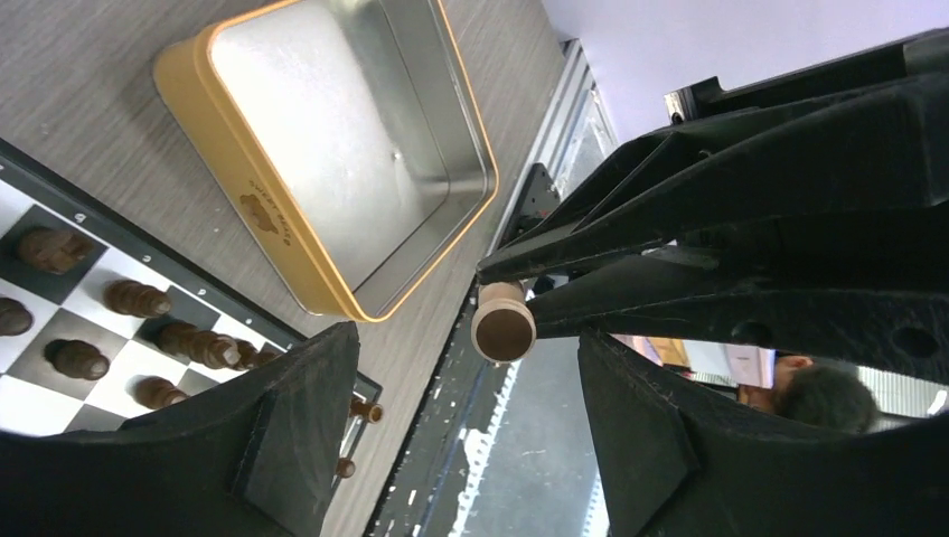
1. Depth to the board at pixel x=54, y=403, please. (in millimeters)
207mm
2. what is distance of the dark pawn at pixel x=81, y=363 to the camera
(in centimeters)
20cm
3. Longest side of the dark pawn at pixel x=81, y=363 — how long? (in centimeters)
2cm
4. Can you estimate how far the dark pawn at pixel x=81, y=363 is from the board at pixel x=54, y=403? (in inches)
1in
